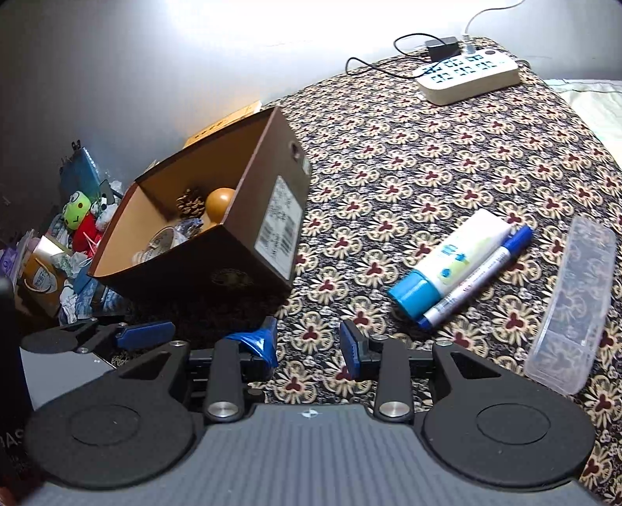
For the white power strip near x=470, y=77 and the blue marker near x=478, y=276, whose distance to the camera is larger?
white power strip
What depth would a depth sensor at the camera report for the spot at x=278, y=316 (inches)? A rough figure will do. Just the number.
12
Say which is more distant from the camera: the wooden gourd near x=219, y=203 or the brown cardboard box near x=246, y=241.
wooden gourd
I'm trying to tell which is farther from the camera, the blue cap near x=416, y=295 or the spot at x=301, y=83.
spot at x=301, y=83
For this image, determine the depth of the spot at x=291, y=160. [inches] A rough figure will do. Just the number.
13
